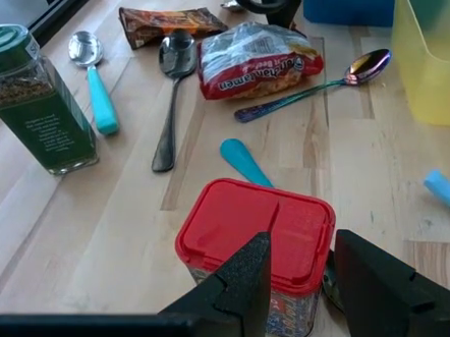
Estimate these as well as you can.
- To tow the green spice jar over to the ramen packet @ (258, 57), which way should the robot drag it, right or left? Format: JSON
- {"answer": "right"}
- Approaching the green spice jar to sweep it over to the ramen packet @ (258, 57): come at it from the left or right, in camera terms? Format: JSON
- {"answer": "left"}
